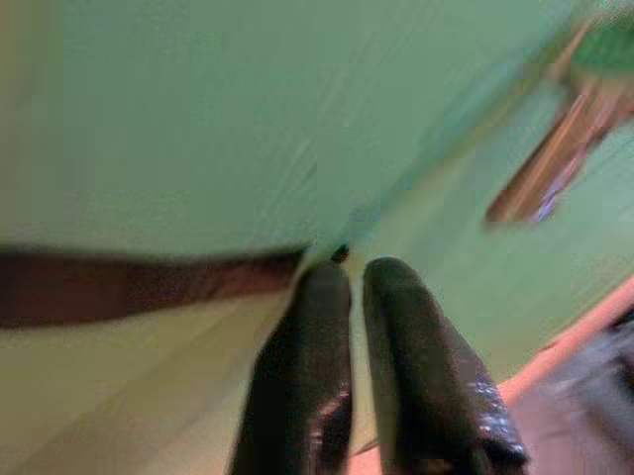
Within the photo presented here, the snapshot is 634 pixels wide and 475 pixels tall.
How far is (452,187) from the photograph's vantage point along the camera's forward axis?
4.27 inches

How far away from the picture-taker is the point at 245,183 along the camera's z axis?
0.069 metres

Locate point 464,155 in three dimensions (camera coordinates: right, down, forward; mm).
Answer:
(36, -20, 102)

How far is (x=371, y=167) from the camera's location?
84 mm

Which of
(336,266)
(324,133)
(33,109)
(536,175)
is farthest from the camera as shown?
(536,175)

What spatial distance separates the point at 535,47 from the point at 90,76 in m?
0.089

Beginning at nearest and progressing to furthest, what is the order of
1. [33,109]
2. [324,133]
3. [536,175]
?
[33,109] → [324,133] → [536,175]

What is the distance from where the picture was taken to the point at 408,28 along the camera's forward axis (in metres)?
0.067

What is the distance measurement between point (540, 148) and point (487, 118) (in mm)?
33

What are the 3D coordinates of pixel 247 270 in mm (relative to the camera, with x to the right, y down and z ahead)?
(-15, 7, 84)

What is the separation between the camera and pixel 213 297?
0.083 meters

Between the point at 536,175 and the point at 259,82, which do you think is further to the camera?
the point at 536,175

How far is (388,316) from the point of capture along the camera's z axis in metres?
0.072

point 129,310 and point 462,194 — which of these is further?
point 462,194

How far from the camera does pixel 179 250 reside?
7.1 cm

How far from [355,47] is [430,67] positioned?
2.1 centimetres

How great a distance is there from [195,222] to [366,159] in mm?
36

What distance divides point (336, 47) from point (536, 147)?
83mm

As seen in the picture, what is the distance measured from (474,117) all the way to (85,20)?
7.9 cm

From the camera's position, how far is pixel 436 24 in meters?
0.070

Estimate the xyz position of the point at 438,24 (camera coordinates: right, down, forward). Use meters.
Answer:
(0.021, -0.037, 0.070)

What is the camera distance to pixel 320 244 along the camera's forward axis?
92 millimetres

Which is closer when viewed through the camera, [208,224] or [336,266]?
[208,224]
